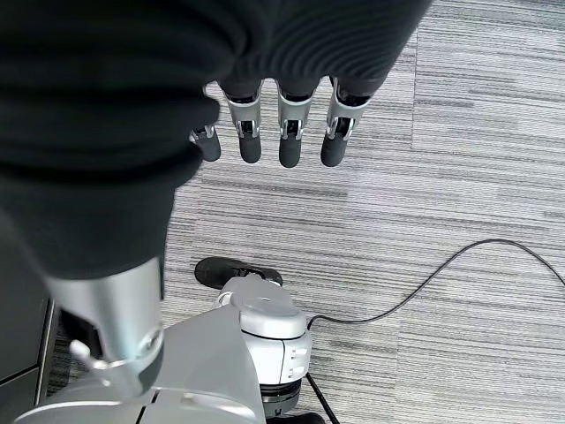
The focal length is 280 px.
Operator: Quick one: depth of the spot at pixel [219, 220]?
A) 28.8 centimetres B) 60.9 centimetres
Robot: B
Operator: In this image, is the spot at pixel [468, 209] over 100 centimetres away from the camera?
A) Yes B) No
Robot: B
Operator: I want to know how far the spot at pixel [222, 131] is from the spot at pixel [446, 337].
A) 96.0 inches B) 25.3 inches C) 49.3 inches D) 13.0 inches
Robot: B
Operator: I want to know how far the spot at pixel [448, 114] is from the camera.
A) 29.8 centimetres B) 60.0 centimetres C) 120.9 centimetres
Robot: B
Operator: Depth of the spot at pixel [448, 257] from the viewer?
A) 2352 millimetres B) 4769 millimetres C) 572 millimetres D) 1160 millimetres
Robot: C
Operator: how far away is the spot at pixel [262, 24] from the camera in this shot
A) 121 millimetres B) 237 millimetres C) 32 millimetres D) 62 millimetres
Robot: D
